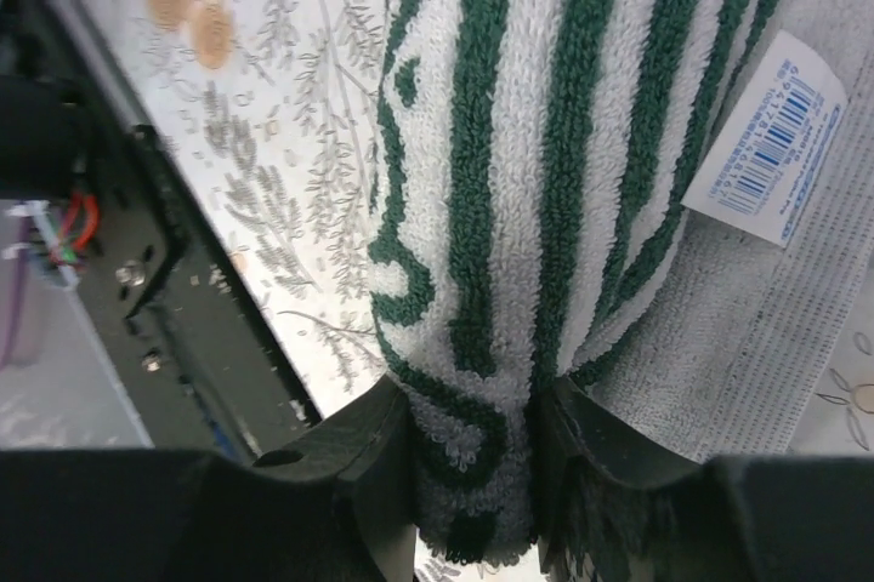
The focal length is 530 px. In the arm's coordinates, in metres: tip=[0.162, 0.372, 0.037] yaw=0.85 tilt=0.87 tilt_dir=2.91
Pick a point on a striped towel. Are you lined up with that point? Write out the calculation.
Striped towel: pixel (552, 97)
Going straight down, the gripper lands at: (528, 335)
Error right in the picture ~ 0.038 m
Error up in the picture ~ 0.058 m
Picture right, in the arm's axes = (cos(yaw), sin(yaw)) = (cos(0.85), sin(0.85)) = (0.660, 0.751)
Picture up, in the arm's axes = (-sin(yaw), cos(yaw)) = (-0.751, 0.660)
Move = error right * picture right + error up * picture up = 0.038 * (0.660, 0.751) + 0.058 * (-0.751, 0.660) = (-0.018, 0.067) m
Target = tip + move = (0.162, 0.372) + (-0.018, 0.067) = (0.144, 0.439) m
Length of the move = sqrt((-0.018)**2 + 0.067**2) = 0.069 m
Lined up (within 0.02 m)? 0.069 >= 0.02, so no
